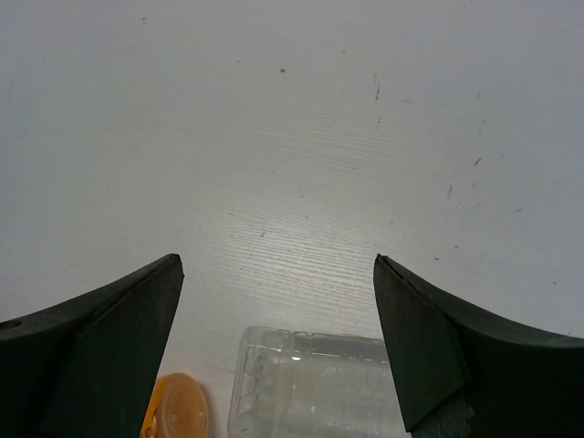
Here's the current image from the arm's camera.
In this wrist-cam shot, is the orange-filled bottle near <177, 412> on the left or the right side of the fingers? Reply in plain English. Relative to the end effector, the orange-filled bottle near <177, 412> falls on the left.
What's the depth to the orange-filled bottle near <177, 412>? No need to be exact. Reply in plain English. The camera is separated from the orange-filled bottle near <177, 412> by 262mm.
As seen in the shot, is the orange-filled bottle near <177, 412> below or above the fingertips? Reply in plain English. In the shot, the orange-filled bottle near <177, 412> is below the fingertips.
